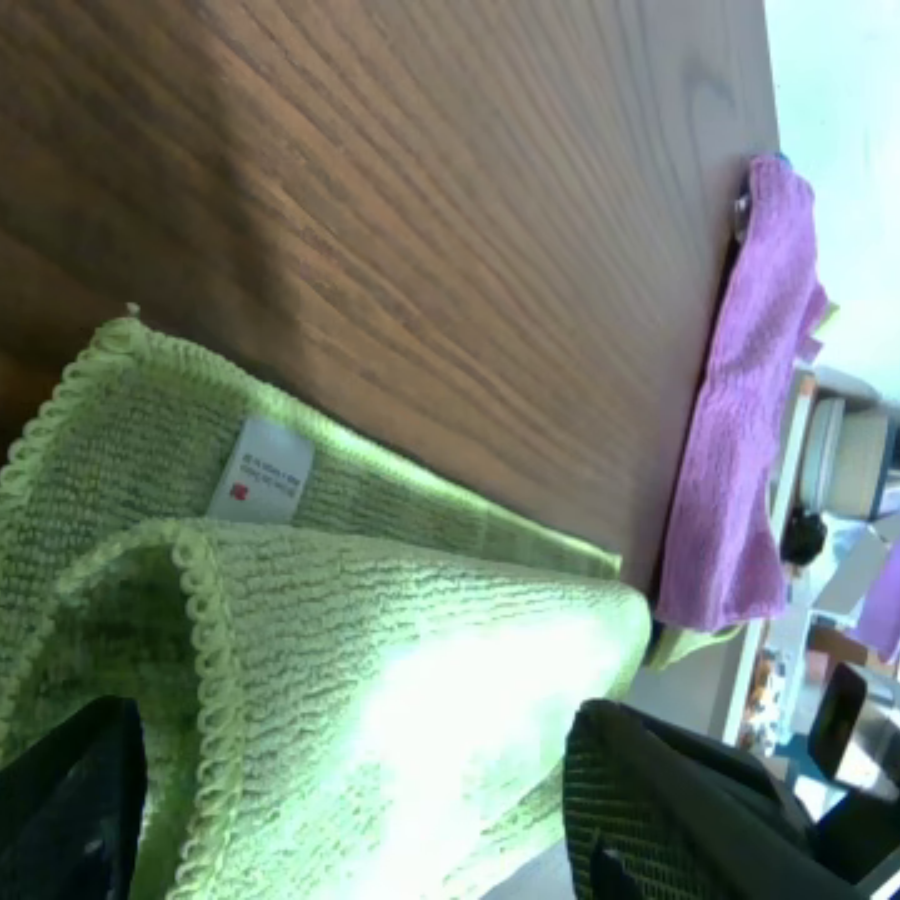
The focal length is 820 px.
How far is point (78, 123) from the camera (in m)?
0.097
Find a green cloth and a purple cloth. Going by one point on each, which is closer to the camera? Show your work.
Green cloth: at (358, 653), depth ≈ 11.9 cm
Purple cloth: at (743, 376), depth ≈ 47.5 cm
Compare the depths: 11.9 < 47.5
Closer to the camera: green cloth
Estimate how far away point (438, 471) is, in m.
0.201
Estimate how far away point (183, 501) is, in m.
0.119
